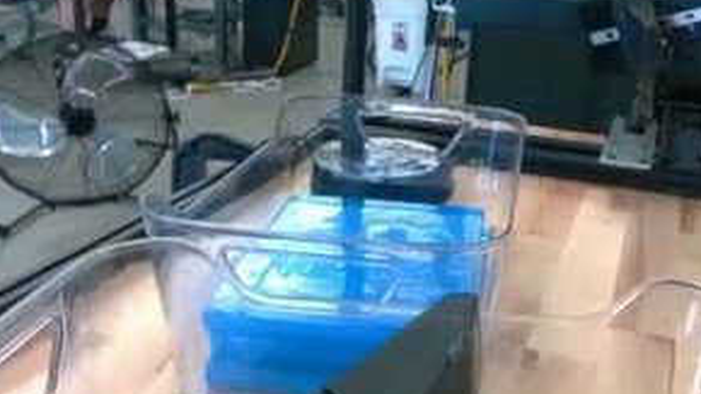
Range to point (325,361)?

0.390 metres

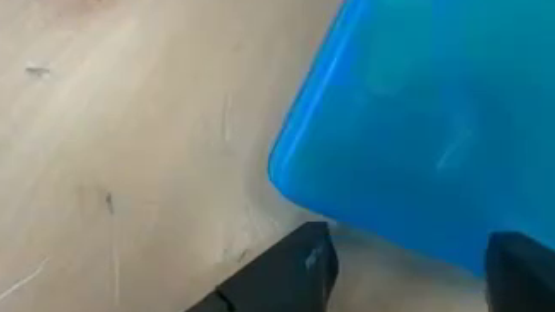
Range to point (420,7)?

0.096 metres

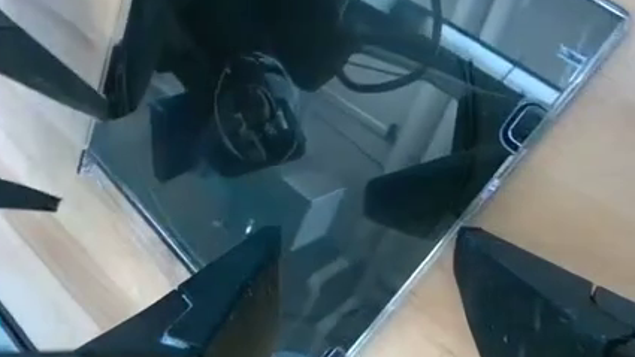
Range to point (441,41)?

0.101 metres

